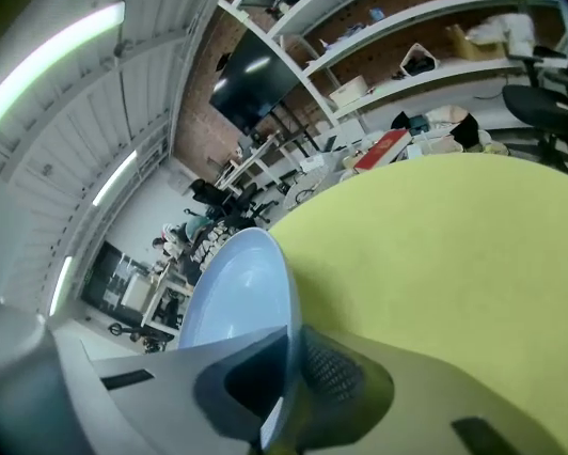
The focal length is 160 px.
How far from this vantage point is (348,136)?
1787 mm

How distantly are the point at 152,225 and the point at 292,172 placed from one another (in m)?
4.099

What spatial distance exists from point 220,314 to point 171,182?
551.9 centimetres

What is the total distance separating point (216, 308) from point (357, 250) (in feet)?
0.542

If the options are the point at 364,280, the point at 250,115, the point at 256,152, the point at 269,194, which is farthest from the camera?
the point at 269,194

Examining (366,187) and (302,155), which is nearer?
(366,187)

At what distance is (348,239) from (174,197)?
5.450 meters

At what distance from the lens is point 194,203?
4666 millimetres

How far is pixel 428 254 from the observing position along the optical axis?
3.31 inches

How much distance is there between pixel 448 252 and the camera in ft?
0.243

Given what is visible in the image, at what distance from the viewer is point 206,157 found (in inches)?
146.25

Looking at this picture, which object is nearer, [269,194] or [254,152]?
[254,152]

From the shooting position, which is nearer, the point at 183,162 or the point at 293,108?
the point at 293,108

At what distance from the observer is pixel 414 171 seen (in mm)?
135

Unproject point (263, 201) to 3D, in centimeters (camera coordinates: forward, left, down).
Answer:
(310.2, 40.1, -50.2)

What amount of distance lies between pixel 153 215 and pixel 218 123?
3.198 metres

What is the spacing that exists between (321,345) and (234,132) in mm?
3313

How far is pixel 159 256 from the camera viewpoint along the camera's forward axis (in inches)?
154.67

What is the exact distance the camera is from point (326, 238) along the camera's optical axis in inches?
6.67

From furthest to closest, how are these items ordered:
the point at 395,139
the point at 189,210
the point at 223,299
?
the point at 189,210
the point at 395,139
the point at 223,299

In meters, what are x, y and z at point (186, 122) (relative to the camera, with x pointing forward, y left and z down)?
(2.934, 2.083, -2.256)

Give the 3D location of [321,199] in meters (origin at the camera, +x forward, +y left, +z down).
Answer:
(0.223, -0.053, -0.041)

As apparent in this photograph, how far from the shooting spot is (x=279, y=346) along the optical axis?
0.232 ft
